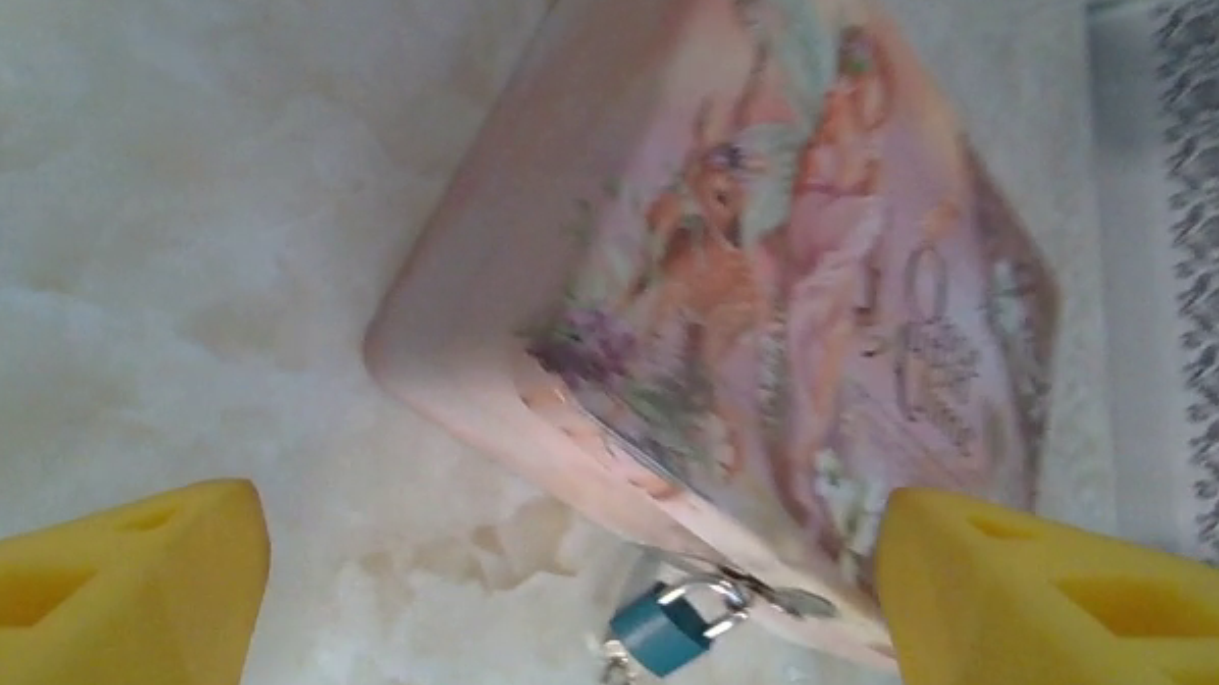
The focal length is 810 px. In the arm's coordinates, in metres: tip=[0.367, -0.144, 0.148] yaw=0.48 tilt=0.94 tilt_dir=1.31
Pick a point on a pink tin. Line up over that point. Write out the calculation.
Pink tin: at (722, 282)
Spot straight below the gripper: (188, 447)
Gap right in the image: about 0.092 m
Gap up in the image: about 0.041 m
Image right, in the arm's axes = (cos(yaw), sin(yaw)) = (cos(0.48), sin(0.48)) = (0.887, 0.462)
Image up, in the arm's axes = (-sin(yaw), cos(yaw)) = (-0.462, 0.887)
Move = gap right * image right + gap up * image up = 0.092 * (0.887, 0.462) + 0.041 * (-0.462, 0.887) = (0.063, 0.079) m
New position = tip + move = (0.367, -0.144) + (0.063, 0.079) = (0.430, -0.065) m
Distance to move = sqrt(0.063^2 + 0.079^2) = 0.101 m
Lined up to begin with (within 0.02 m)? 0.101 >= 0.02, so no
